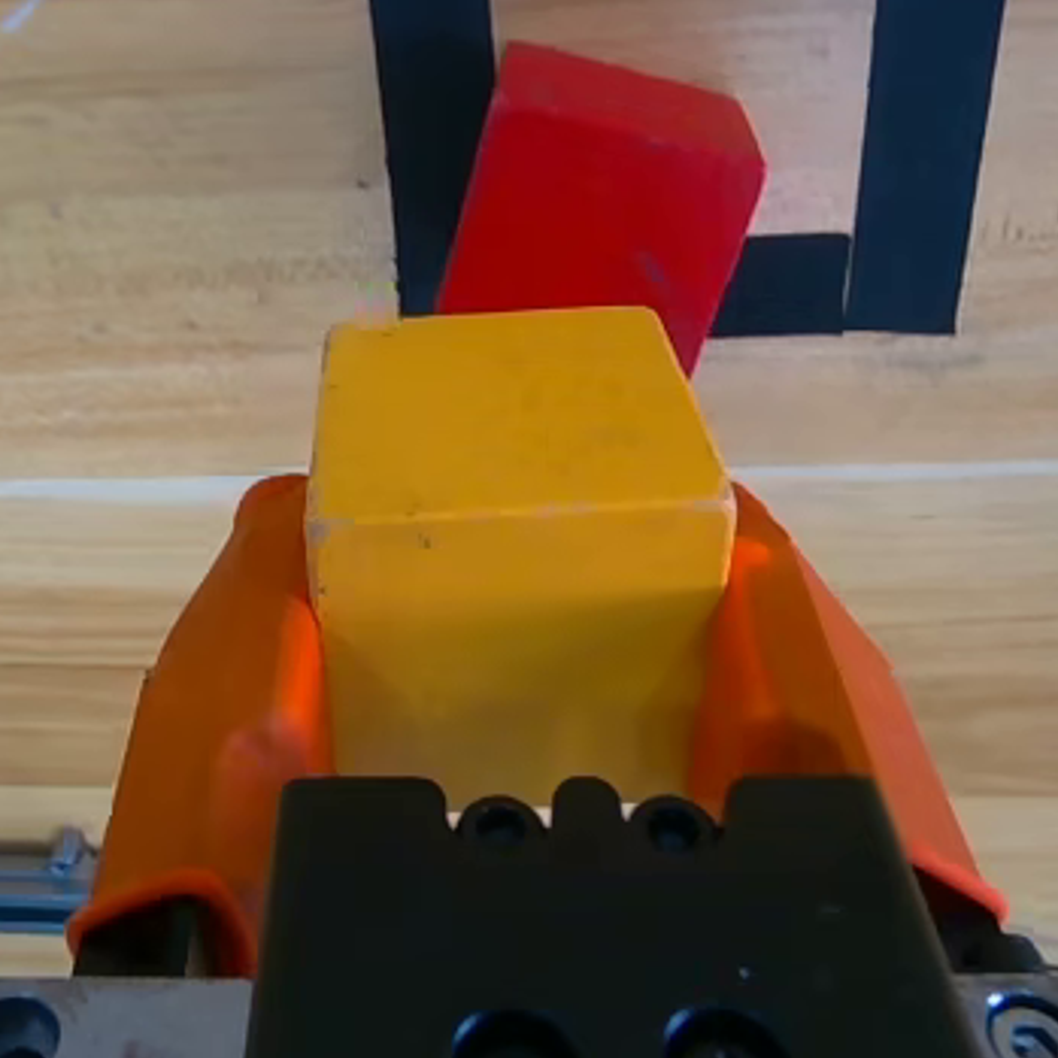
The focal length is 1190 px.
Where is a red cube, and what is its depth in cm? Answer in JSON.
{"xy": [601, 204], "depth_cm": 17.2}
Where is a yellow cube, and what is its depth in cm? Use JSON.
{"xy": [519, 495], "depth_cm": 11.5}
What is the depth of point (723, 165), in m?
0.168
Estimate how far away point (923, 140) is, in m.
0.200
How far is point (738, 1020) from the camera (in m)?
0.067
